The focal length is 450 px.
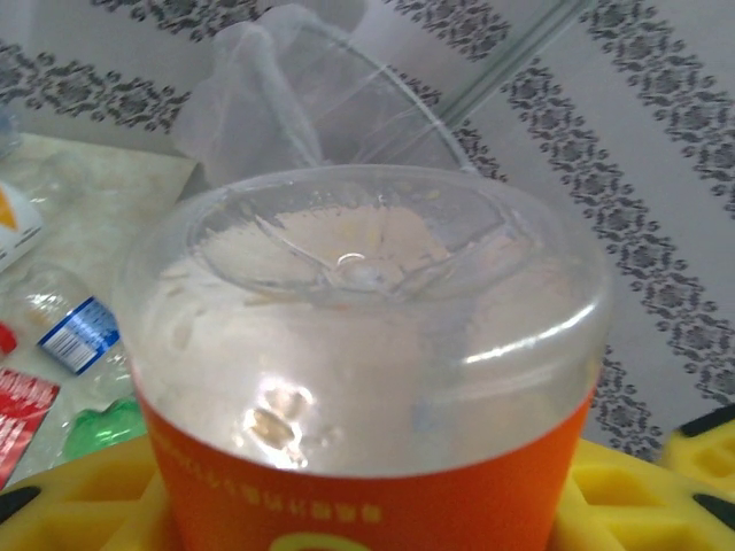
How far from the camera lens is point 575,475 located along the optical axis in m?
0.069

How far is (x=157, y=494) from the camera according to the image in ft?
0.205

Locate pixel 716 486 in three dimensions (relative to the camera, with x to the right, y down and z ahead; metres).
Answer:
(0.113, 0.065, 0.141)

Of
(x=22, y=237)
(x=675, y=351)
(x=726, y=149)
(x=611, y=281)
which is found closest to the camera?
(x=22, y=237)

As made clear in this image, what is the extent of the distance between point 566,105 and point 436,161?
0.286 m

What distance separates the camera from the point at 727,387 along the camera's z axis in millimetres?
547

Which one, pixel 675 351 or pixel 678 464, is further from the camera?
pixel 675 351

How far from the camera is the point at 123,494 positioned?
64 millimetres

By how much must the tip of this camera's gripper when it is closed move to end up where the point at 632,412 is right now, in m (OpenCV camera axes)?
(0.374, 0.150, 0.523)

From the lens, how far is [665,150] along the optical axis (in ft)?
1.883

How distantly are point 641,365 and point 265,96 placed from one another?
1.936 feet

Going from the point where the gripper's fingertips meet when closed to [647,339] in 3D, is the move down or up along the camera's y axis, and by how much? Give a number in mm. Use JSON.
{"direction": "down", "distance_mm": 46}

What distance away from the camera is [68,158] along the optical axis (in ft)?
1.468

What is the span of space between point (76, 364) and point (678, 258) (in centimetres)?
67.8

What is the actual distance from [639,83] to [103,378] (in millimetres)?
710

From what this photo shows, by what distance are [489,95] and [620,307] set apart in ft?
1.251

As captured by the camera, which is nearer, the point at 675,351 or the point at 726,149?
the point at 726,149

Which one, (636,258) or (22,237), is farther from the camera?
(636,258)

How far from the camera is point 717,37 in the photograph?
1.753 ft

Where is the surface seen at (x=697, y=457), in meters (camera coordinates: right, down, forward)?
(0.114, 0.060, 0.150)

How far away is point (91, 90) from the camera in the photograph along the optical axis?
1.542ft

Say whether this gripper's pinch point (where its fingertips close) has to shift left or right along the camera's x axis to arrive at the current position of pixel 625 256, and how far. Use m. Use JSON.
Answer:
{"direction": "right", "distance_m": 0.362}

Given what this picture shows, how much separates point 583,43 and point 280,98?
0.541 metres

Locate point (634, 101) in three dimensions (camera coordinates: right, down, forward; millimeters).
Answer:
(365, -236, 593)

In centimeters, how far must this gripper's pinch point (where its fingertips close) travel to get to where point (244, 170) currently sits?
25.6

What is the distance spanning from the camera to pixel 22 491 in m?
0.062

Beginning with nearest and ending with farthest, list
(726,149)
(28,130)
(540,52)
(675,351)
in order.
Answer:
(28,130), (726,149), (675,351), (540,52)
